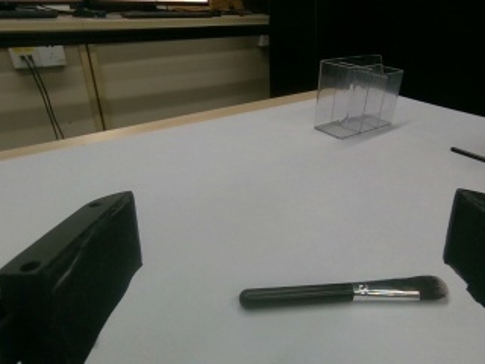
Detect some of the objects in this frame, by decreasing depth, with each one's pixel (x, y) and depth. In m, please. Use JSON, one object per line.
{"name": "white power outlet", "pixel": [264, 41], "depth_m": 1.842}
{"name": "white power outlet", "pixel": [41, 55], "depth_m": 1.208}
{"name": "clear plastic organizer", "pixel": [356, 94], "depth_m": 0.451}
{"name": "black makeup brush", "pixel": [417, 287], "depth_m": 0.224}

